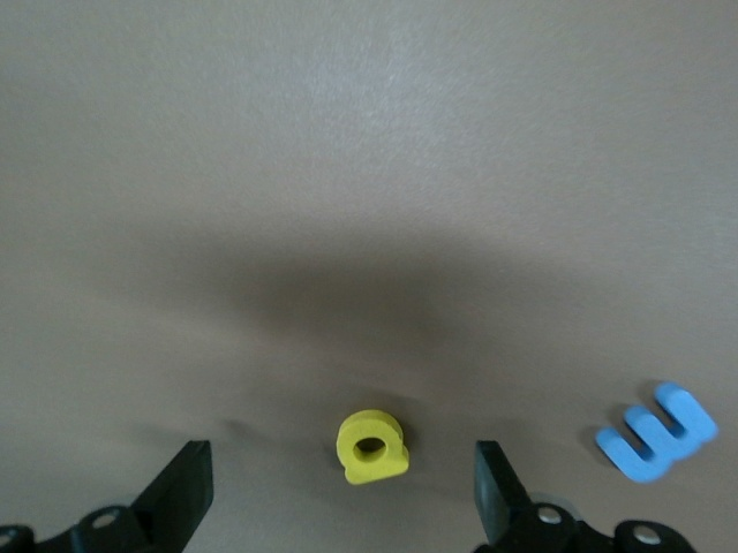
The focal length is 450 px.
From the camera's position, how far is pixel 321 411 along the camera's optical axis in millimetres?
164

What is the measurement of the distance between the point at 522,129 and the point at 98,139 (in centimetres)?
13.9

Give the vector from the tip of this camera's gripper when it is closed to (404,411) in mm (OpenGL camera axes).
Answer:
(22, 14, 0)

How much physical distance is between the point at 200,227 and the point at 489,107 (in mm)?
103

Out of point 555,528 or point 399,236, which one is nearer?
point 555,528

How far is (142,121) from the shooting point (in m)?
0.144

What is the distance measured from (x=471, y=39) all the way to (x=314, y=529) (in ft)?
0.605

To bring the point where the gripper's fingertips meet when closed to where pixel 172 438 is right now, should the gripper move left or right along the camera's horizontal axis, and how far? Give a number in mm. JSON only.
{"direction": "left", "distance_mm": 64}

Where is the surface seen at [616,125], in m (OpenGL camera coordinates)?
(0.079, 0.051, -0.144)

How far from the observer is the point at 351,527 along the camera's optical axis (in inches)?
6.84

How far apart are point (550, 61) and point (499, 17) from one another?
0.021 m

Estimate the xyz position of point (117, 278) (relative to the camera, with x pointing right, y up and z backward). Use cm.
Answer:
(-8.9, 0.1, -15.4)

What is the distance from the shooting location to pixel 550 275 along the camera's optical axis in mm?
154

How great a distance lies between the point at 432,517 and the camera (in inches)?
6.81

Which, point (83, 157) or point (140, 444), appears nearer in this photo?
point (83, 157)

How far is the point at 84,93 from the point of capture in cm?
14.2

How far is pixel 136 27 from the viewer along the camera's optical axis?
0.139 meters

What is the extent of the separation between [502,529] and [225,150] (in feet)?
0.456

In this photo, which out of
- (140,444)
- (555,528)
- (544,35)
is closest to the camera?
(555,528)

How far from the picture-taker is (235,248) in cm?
15.2

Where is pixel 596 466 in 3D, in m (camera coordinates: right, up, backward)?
(0.086, -0.071, -0.169)

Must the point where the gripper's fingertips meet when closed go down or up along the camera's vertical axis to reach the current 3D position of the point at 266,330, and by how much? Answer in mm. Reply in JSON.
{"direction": "up", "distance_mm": 45}

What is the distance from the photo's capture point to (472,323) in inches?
6.21

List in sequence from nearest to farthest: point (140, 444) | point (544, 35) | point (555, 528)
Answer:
point (555, 528) → point (544, 35) → point (140, 444)

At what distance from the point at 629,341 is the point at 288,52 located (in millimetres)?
152

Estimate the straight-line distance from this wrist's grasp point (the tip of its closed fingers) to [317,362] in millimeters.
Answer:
35
